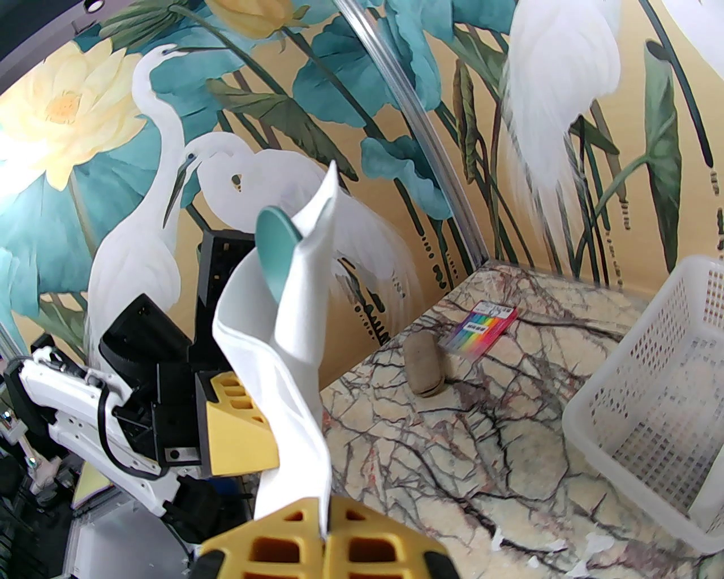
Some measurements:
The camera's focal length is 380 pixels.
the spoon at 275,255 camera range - 12.5 cm.
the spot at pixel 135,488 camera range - 38.6 cm.
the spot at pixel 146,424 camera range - 28.1 cm.
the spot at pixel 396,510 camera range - 42.3 cm.
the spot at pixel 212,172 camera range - 66.4 cm.
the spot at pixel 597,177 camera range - 45.7 cm.
